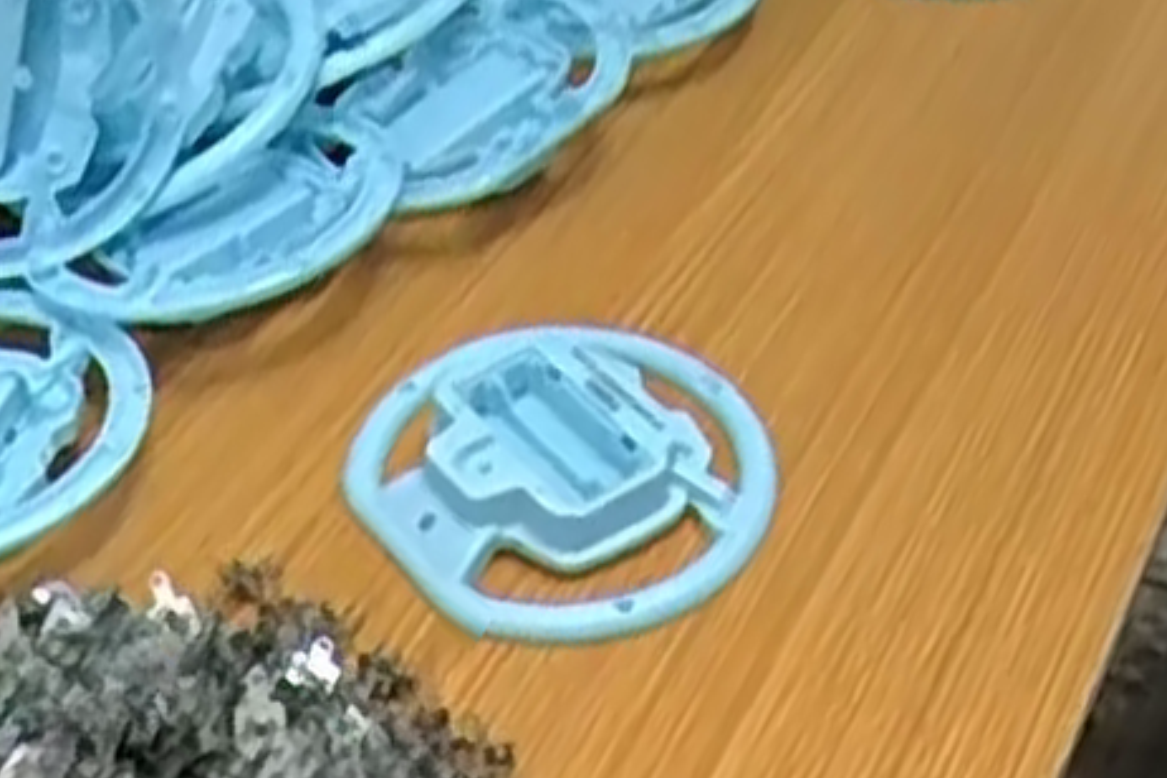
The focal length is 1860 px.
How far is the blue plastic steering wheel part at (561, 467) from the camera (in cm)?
44.4
